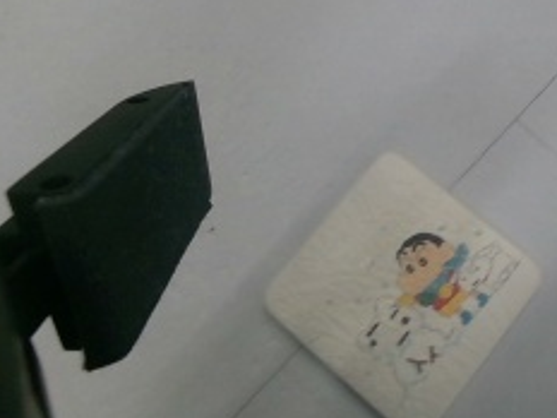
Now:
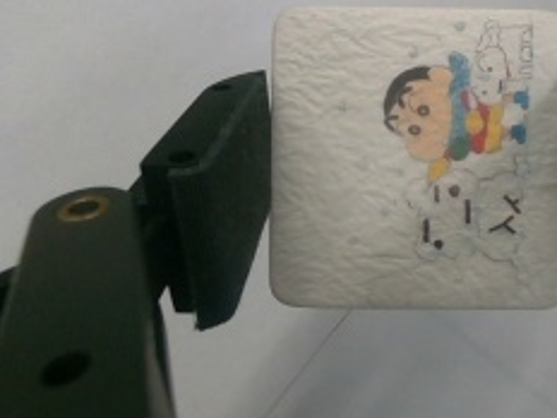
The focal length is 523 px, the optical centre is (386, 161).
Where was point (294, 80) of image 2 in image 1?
moved
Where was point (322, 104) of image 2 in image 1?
moved
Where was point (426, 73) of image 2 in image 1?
moved
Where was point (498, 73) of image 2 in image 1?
moved
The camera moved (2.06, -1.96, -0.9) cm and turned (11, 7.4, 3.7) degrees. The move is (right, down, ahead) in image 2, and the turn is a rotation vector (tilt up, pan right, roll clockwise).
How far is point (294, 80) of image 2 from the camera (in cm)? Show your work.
Match in image 1: it moved, so can't triangulate
Depth by eye ≈ 9.2 cm
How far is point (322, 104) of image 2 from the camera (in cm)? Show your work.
Match in image 1: it moved, so can't triangulate
Depth by eye ≈ 9.0 cm
